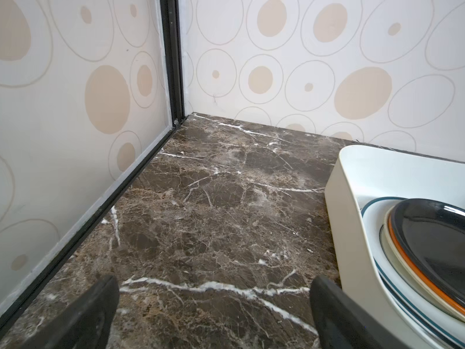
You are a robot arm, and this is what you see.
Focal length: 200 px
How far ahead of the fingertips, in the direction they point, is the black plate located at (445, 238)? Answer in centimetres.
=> 11.2 centimetres in the pointing direction.
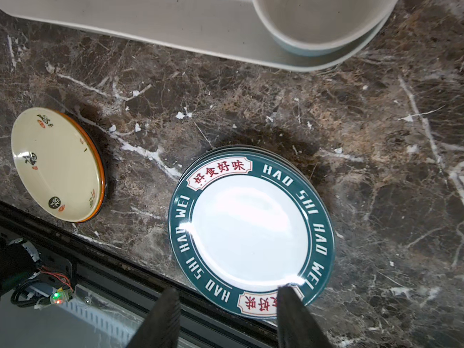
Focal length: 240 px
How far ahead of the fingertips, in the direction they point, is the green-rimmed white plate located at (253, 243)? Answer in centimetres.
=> 14.2 centimetres in the pointing direction.
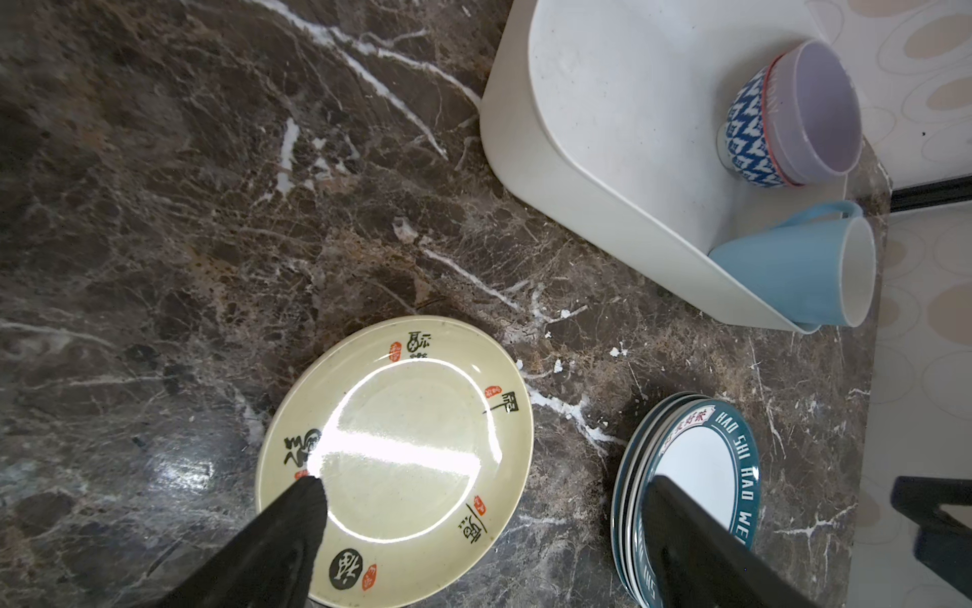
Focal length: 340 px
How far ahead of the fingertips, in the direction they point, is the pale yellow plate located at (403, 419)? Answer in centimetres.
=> 9.0 centimetres in the pointing direction.
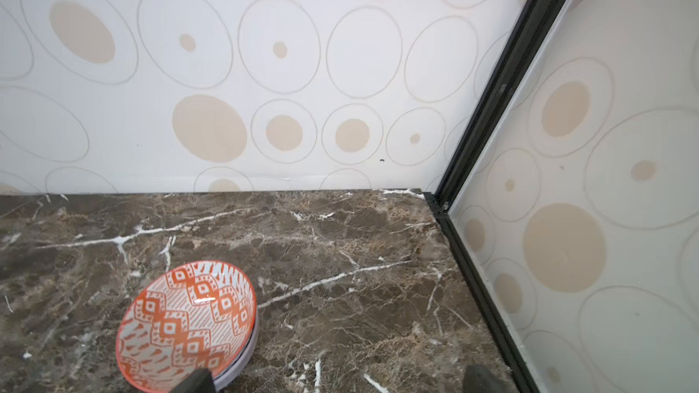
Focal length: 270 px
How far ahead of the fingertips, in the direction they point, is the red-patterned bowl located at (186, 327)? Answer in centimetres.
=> 14.5 centimetres in the pointing direction.
